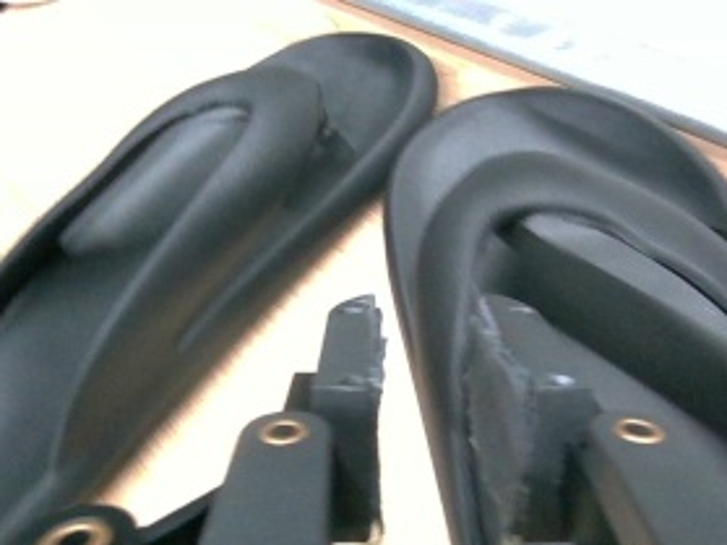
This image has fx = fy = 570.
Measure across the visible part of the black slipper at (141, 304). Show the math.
Real span ≈ 8.4 cm
Edge pixels: (48, 216), (207, 366)
Span in the image = √((207 - 48)² + (366 - 216)²) = 219 px
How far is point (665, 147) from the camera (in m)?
0.197
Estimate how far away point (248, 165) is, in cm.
18.4
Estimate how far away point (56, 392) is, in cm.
20.8
